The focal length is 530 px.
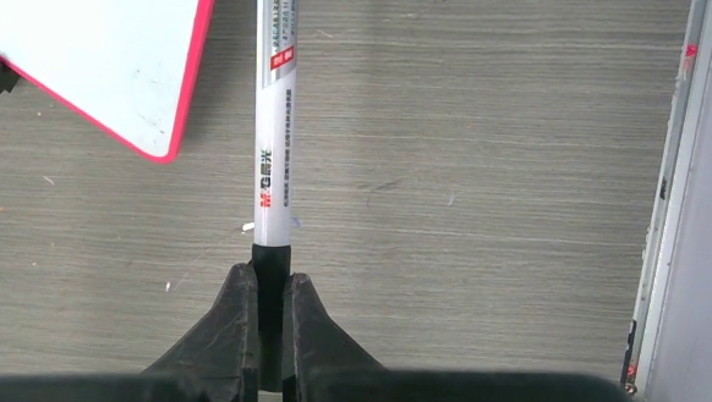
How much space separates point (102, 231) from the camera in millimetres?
393

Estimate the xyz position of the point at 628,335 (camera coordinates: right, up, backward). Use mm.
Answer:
(203, -102, -424)

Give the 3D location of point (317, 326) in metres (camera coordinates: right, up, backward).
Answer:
(-0.007, -0.024, -0.098)

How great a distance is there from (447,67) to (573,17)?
0.290 feet

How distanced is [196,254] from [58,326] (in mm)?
136

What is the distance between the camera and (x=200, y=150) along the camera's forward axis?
1.265 ft

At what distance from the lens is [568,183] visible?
402 mm

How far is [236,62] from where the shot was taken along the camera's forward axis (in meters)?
0.376

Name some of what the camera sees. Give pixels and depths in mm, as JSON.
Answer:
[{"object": "marker", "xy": [272, 124], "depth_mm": 133}]

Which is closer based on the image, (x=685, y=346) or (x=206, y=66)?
(x=206, y=66)

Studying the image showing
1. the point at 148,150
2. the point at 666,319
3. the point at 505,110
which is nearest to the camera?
the point at 148,150

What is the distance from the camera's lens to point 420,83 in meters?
0.384

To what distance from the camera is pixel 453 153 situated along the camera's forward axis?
1.292ft

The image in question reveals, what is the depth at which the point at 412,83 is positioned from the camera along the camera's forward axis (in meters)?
0.384

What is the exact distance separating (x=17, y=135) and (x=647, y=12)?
0.459 meters

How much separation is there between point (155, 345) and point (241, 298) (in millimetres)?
342

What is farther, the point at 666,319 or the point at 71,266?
the point at 666,319

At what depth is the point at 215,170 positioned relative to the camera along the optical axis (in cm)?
38.8
